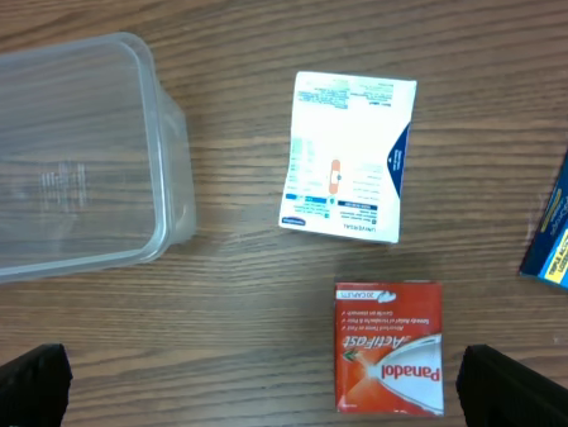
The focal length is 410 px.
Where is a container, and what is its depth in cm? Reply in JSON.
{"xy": [24, 161], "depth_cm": 34.7}
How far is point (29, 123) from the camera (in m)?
0.35
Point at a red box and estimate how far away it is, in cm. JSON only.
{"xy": [390, 382], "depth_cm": 27.1}
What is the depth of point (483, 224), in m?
0.30
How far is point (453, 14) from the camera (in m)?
0.30
